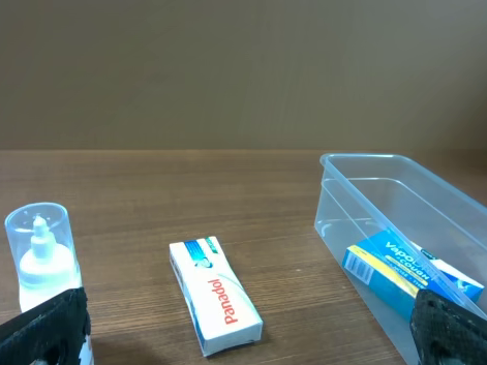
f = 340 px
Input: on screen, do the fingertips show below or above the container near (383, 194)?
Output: Below.
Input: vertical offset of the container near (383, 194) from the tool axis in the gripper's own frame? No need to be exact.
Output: Down by 13 cm.
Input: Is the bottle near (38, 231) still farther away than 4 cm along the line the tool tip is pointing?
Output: Yes.
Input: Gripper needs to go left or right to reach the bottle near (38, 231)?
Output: Left.
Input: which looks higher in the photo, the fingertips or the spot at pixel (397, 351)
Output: The fingertips.
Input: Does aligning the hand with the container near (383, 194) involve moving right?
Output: Yes.
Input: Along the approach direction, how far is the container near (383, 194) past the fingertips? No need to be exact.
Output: Around 33 cm.
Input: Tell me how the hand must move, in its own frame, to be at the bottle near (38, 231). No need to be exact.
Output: Left by 12 cm, down by 3 cm, forward by 8 cm.
